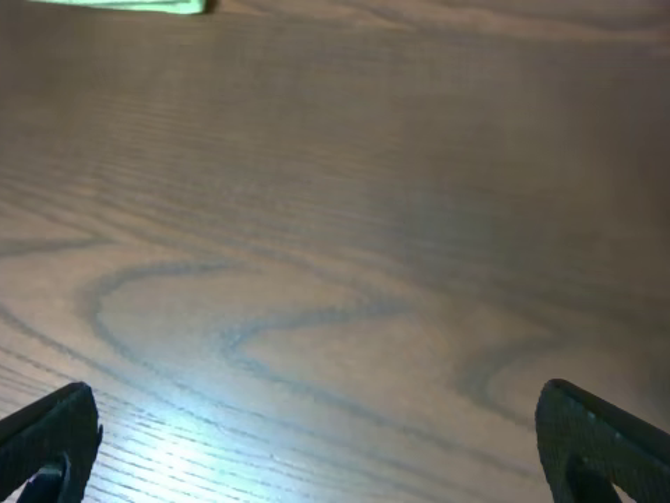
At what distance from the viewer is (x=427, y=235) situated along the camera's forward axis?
26.5 centimetres

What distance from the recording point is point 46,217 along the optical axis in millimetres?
295

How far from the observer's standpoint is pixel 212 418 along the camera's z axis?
0.835ft

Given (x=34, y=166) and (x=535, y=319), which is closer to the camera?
(x=535, y=319)

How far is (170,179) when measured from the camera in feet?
0.95

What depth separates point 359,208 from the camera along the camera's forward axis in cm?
27.3

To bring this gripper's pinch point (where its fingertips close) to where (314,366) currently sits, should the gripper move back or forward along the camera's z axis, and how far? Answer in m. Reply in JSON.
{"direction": "forward", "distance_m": 0.160}

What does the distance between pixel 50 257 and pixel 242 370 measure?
0.15m

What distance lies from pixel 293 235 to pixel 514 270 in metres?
0.13

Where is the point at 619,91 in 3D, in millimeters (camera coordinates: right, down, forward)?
(166, -94, 272)

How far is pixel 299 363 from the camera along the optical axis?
0.26 metres

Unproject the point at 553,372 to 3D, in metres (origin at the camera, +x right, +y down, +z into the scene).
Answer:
(0.114, 0.063, 0.242)

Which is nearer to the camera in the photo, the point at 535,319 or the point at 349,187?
the point at 535,319

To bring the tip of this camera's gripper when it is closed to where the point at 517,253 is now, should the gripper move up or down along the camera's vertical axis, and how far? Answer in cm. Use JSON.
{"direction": "up", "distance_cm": 3.3}

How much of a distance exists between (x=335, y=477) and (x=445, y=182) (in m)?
0.18

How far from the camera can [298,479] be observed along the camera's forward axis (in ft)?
0.80

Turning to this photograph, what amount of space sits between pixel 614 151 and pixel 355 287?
166mm

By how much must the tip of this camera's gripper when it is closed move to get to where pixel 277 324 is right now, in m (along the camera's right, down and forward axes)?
(-0.028, 0.008, 0.168)

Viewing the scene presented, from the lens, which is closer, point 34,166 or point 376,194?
point 376,194

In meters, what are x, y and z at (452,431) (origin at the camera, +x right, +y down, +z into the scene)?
(0.061, 0.094, 0.241)

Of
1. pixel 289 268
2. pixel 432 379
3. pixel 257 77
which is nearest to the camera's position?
pixel 432 379

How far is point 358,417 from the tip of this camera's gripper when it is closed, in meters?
0.16

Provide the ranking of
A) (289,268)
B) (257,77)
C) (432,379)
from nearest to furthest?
(432,379) < (289,268) < (257,77)

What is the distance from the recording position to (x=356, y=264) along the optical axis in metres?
0.27

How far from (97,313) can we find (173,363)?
0.202ft

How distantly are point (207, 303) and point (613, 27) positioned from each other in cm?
29.7

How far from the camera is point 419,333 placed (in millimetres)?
253
